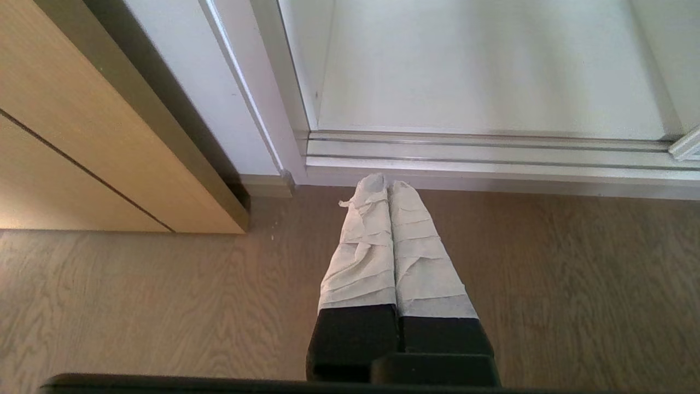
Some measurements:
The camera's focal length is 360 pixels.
In this picture, how far from the camera is the spot at (606, 178)?
(A) 74 cm (B) 36 cm
Answer: (A) 74 cm
In terms of distance to the camera, which is greater: the spot at (252, 151) or the spot at (371, 64)?
(A) the spot at (252, 151) (B) the spot at (371, 64)
Answer: (B) the spot at (371, 64)
what's the real distance the spot at (371, 64) to the spot at (208, 230)
(A) 228 cm (B) 111 cm (C) 54 cm
Answer: (C) 54 cm
